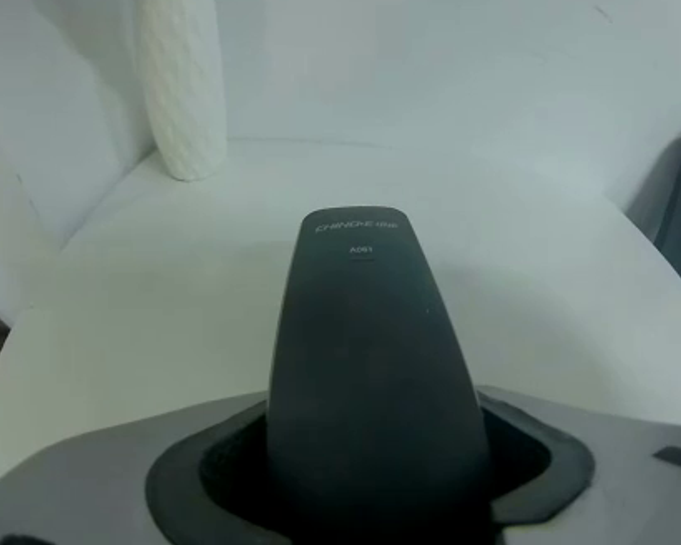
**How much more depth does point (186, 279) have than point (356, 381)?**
8.5 cm

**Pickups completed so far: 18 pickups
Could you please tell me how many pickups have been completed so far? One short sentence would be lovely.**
So far, 18 pickups have been completed.

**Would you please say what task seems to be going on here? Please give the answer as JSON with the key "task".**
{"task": "possibly holding or moving a dark, tapered object over a white surface; the exact task is unclear"}

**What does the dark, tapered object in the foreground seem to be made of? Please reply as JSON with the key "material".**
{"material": "plastic"}

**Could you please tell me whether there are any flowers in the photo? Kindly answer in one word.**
No

